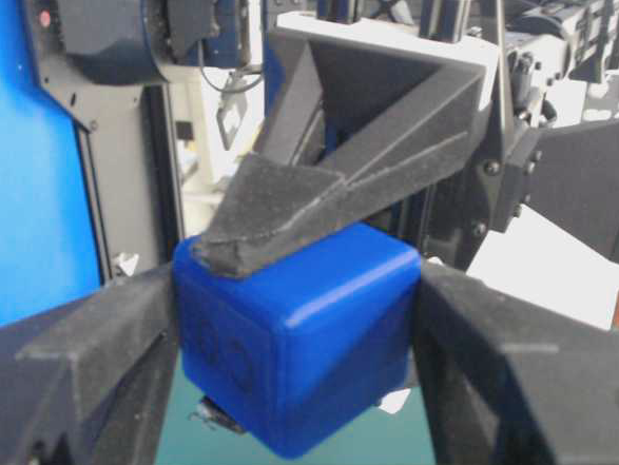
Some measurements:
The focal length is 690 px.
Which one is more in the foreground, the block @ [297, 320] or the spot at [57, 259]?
The block @ [297, 320].

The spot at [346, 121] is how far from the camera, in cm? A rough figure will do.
20 cm.

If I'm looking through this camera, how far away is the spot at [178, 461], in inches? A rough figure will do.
25 in.

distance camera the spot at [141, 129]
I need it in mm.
708 mm.

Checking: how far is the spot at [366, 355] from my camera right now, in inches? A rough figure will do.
5 in.

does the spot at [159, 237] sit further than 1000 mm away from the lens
No.

